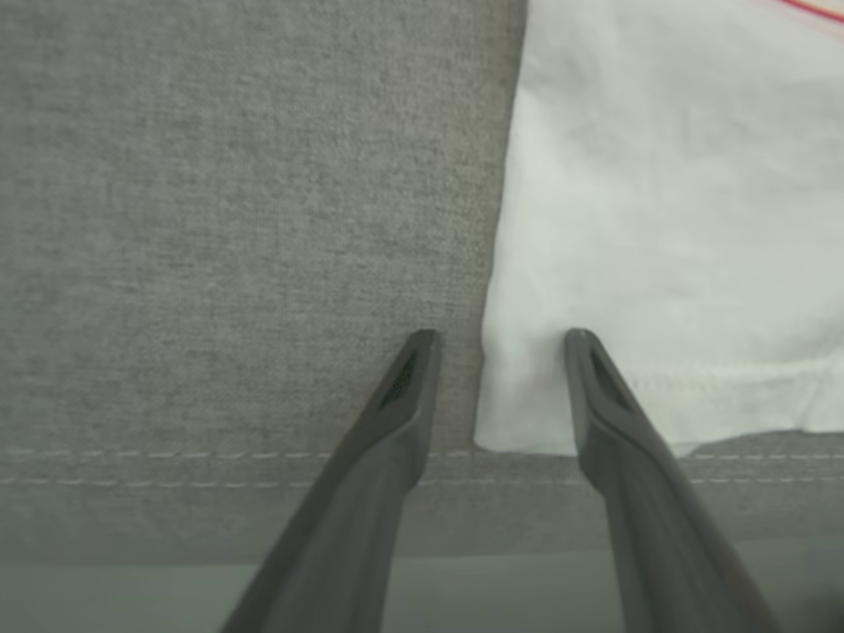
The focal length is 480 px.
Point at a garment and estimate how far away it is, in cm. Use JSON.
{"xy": [775, 216], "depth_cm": 10.6}
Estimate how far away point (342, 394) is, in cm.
9.6
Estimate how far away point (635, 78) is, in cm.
9.6
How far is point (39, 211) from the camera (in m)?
0.085
